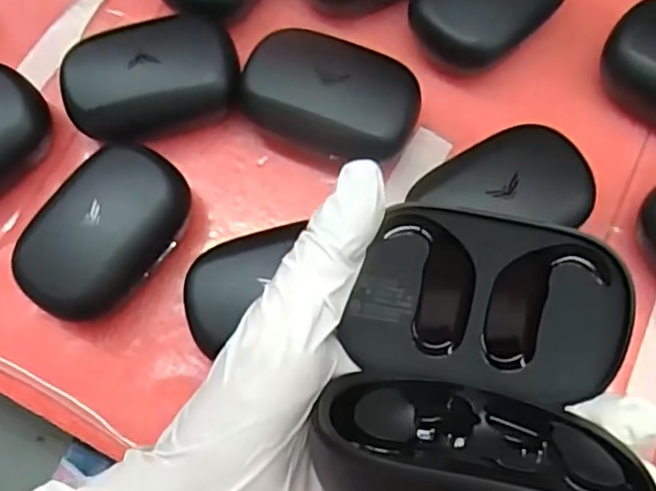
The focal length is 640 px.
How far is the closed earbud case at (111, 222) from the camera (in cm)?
30.0
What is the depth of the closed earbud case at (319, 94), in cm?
31.3
